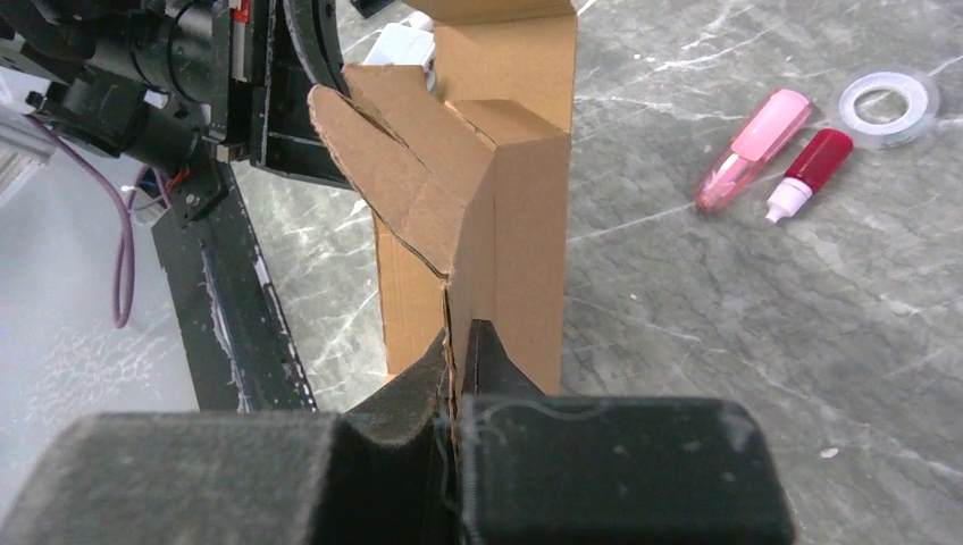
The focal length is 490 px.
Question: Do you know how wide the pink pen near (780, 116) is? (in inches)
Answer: Approximately 1.0 inches

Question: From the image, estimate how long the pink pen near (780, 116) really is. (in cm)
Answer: Approximately 8.8 centimeters

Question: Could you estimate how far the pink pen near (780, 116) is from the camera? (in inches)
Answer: Approximately 11.5 inches

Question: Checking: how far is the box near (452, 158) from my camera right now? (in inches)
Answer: Approximately 5.9 inches

